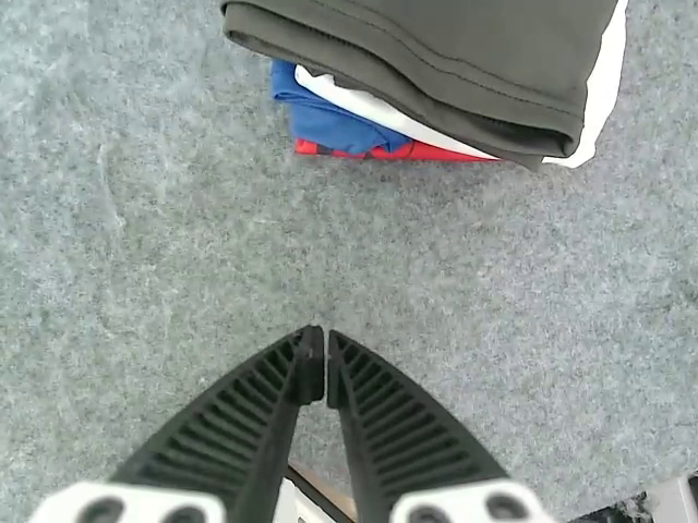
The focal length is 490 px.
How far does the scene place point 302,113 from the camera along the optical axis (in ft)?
0.78

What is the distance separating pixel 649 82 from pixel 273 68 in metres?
0.22

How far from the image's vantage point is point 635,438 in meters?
0.29

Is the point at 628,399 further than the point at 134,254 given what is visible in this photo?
Yes

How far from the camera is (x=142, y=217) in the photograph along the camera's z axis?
0.24m

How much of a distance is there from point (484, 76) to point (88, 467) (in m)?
0.26

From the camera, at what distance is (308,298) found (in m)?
0.26

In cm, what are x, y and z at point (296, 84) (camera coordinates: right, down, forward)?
(-2.9, -8.2, 22.6)

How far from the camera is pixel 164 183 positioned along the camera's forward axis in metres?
0.25

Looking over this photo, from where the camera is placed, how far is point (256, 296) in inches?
9.96

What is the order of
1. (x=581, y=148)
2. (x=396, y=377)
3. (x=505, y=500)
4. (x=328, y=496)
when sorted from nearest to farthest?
1. (x=505, y=500)
2. (x=396, y=377)
3. (x=581, y=148)
4. (x=328, y=496)

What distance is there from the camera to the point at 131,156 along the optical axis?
244 mm

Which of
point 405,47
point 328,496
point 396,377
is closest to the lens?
point 396,377

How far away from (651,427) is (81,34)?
374 mm

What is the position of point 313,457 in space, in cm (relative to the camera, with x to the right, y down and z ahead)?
(-2.4, 10.2, 25.6)

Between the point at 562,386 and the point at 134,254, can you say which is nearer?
the point at 134,254

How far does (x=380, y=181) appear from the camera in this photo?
0.863 feet

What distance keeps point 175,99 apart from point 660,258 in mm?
283

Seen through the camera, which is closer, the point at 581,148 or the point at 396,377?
the point at 396,377

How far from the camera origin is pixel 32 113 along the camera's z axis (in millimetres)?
237

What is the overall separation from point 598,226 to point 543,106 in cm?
11.5

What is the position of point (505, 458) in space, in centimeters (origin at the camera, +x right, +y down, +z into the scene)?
(8.1, 10.9, 27.5)

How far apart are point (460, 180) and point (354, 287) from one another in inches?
3.26
